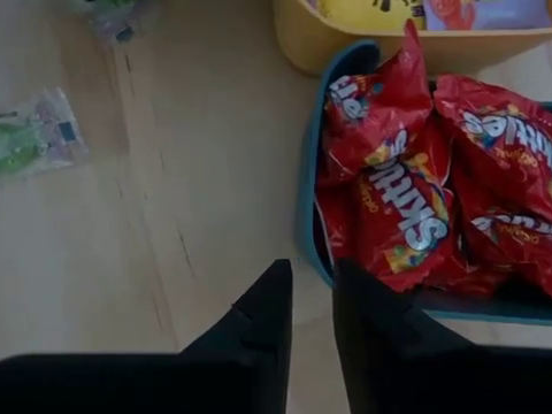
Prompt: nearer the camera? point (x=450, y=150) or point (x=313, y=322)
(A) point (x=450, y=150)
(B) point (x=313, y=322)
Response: (A) point (x=450, y=150)

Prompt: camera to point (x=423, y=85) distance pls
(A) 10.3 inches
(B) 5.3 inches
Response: (B) 5.3 inches

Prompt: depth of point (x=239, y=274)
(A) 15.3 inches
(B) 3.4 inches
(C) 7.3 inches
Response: (C) 7.3 inches

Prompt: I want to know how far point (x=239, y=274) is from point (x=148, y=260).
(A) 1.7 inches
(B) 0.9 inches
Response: (A) 1.7 inches

